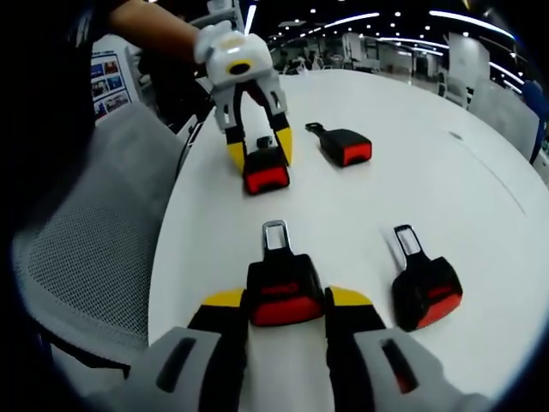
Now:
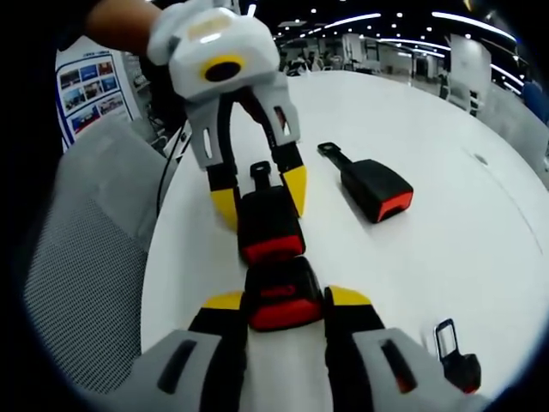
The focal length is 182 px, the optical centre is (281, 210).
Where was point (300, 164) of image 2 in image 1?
[287, 126]
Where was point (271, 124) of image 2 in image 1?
[268, 102]
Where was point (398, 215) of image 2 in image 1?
[362, 164]
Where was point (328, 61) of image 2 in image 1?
[328, 60]
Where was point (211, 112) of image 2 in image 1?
[229, 95]
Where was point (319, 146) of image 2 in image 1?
[306, 125]
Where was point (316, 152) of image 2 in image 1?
[304, 129]
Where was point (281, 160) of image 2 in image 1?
[275, 125]
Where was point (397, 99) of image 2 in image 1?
[385, 92]
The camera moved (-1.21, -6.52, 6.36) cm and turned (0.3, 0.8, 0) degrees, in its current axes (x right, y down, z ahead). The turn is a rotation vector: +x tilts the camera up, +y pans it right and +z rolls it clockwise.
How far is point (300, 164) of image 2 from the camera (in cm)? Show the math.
Match in image 1: (287, 126)
Lens distortion: too large to triangulate
Depth ~ 15.2 cm
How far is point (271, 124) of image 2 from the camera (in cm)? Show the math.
Match in image 1: (268, 102)
Lens distortion: too large to triangulate
Depth ~ 13.8 cm
